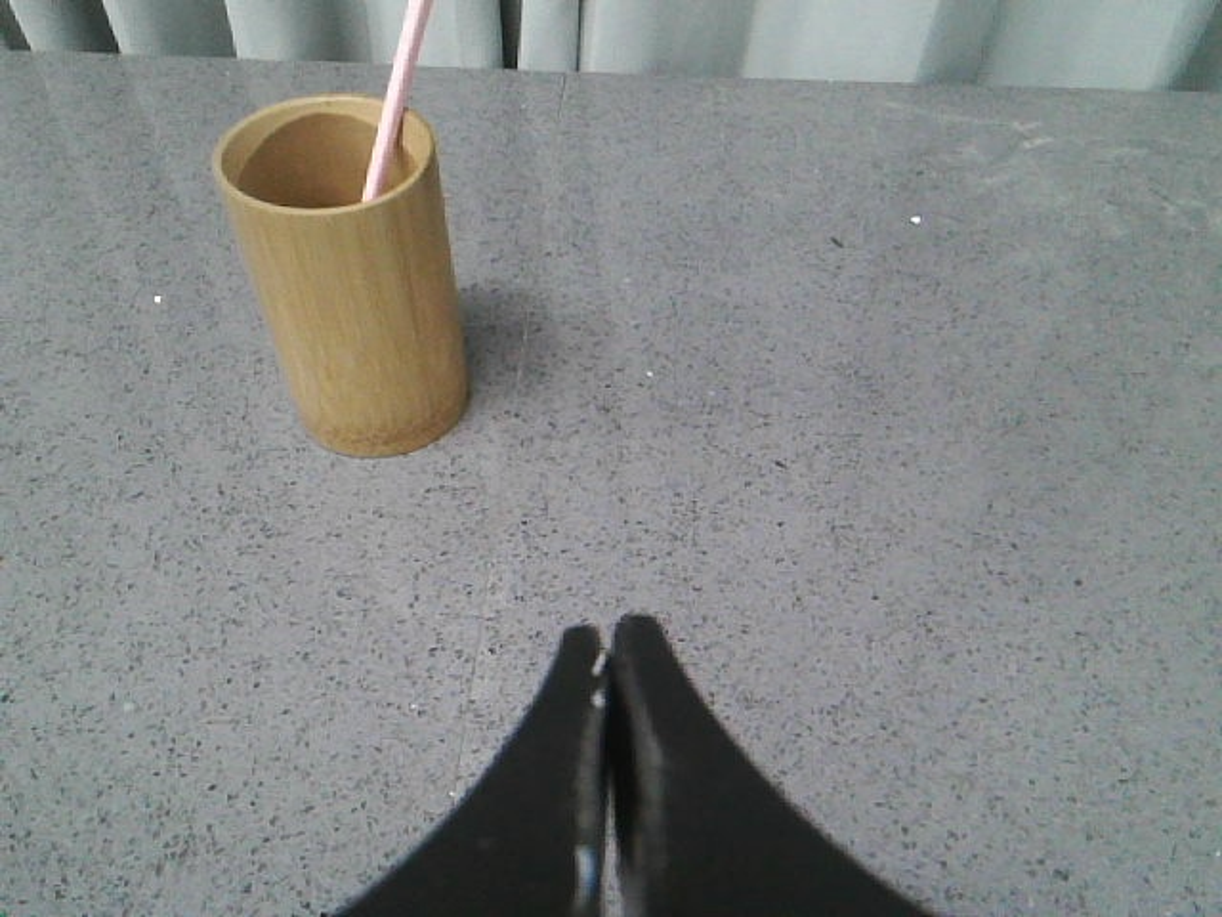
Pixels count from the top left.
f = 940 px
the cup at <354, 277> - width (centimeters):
7.3
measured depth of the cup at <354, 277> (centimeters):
33.5
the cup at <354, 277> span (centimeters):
14.6
